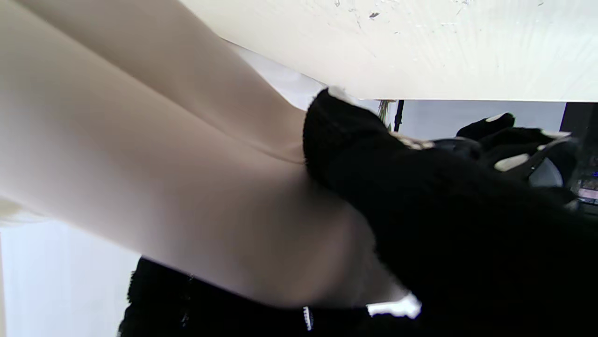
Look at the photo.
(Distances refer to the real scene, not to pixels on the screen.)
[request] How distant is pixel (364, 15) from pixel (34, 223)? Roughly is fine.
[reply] approximately 485 mm
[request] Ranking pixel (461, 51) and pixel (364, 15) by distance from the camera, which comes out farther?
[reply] pixel (461, 51)
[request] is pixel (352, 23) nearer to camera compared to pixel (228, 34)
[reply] yes
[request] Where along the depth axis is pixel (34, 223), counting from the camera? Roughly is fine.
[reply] approximately 310 mm
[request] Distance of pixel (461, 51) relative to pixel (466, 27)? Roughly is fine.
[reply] approximately 89 mm
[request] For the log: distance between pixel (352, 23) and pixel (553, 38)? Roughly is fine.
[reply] approximately 254 mm
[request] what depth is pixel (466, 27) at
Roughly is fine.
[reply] approximately 316 mm
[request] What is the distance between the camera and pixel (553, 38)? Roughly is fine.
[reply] approximately 316 mm
